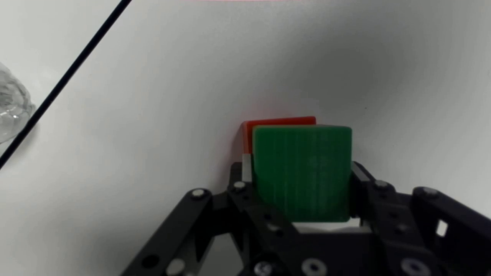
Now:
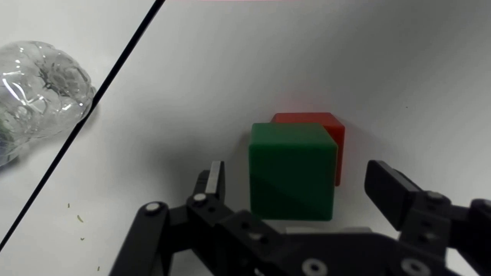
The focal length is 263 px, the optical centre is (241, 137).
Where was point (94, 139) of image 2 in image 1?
[28, 168]
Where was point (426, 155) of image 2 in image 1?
[394, 155]
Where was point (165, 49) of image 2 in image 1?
[121, 60]
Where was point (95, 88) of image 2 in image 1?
[34, 105]
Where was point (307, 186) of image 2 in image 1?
[292, 163]
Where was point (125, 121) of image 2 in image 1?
[70, 143]
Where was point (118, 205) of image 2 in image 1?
[54, 255]
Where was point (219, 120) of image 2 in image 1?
[184, 133]
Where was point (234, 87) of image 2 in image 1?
[198, 97]
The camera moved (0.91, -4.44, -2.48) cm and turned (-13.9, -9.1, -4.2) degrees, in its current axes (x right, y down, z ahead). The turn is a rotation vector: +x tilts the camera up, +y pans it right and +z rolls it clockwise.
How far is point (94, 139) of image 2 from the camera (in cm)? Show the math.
Same point in image 1: (28, 168)
Lens distortion: small
Without the rotation = (28, 168) rotated by (13.9, 9.1, 4.2) degrees = (89, 91)
Disparity in y = 91 − 139 = -48 px
Pixels from centre = 91 − 137 = -46 px
Depth = (focal length × move down − pixels from centre × move ahead) / disparity = (263 × (-4.44) − (-46) × (-2.48)) / (-48) = (-1167.72 − 114.08) / (-48) = -1281.8 / (-48) = 26.7 cm
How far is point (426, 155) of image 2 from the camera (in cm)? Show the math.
Same point in image 1: (394, 155)
Lens distortion: small
Without the rotation = (394, 155) rotated by (13.9, 9.1, 4.2) degrees = (458, 103)
Disparity in y = 103 − 155 = -52 px
Pixels from centre = 103 − 137 = -34 px
Depth = (focal length × move down − pixels from centre × move ahead) / disparity = (263 × (-4.44) − (-34) × (-2.48)) / (-52) = (-1167.72 − 84.32) / (-52) = -1252.04 / (-52) = 24.1 cm
